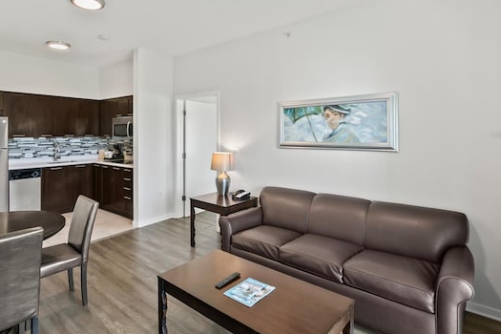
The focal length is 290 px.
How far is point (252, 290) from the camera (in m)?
1.843
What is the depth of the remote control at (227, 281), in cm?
195.6
